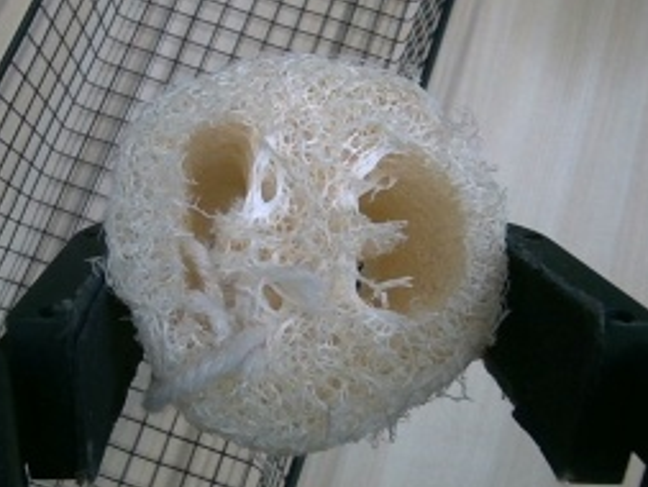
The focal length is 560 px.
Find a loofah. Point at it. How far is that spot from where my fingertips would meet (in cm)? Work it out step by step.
Where the fingertips would meet: pixel (303, 257), depth: about 11.4 cm
Loofah: pixel (306, 214), depth: about 8.0 cm
Ahead = object depth - fingertip depth = 8.0 - 11.4 = -3.4 cm
Right of the fingertips: about -0.2 cm
Down from the fingertips: about -0.8 cm
Straight-line distance = sqrt(ahead^2 + right^2 + down^2) = sqrt((-3.4)^2 + (-0.2)^2 + (-0.8)^2) = 3.5 cm
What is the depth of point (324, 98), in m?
0.084
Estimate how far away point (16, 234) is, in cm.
26.3
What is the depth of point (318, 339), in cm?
7.7
